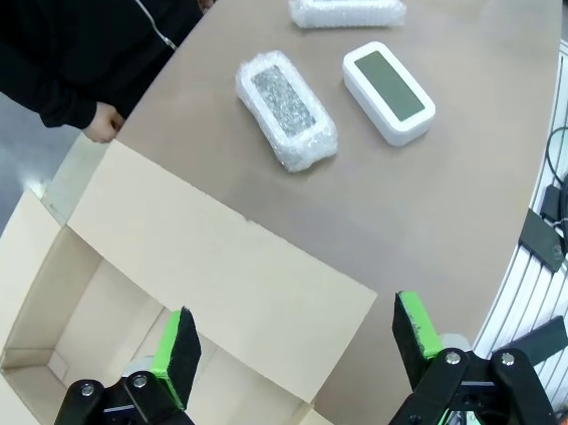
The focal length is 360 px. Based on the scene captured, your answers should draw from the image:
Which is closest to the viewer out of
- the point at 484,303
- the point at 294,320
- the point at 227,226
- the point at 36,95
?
the point at 294,320

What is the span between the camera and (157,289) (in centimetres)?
35.1

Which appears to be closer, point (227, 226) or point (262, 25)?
point (227, 226)

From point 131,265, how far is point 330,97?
1.127 ft

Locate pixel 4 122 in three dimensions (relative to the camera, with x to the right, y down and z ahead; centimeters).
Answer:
(-187.9, -60.1, 187.3)

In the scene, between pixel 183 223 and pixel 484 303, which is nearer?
pixel 183 223

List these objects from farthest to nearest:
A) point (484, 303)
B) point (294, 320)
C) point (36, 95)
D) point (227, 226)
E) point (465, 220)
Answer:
point (36, 95) → point (465, 220) → point (484, 303) → point (227, 226) → point (294, 320)

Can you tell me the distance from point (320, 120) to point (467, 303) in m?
0.291

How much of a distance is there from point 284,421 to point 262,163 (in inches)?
13.26

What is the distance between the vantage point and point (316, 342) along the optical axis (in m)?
0.316

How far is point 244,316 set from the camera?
1.088ft

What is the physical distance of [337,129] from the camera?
48.1 cm

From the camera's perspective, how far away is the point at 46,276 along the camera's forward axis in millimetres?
395

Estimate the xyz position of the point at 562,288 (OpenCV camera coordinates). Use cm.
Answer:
(50.1, 13.8, 50.5)

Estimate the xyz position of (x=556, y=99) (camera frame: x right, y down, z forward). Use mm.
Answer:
(576, -233, 583)

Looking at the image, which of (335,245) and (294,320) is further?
(335,245)

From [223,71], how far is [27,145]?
6.254 ft

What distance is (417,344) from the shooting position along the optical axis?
0.350ft

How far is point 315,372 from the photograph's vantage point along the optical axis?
311 millimetres

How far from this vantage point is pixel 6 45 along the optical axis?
407mm

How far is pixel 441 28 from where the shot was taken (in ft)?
1.629

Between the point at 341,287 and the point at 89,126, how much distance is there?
0.581m

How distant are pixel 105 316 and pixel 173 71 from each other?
0.399 meters
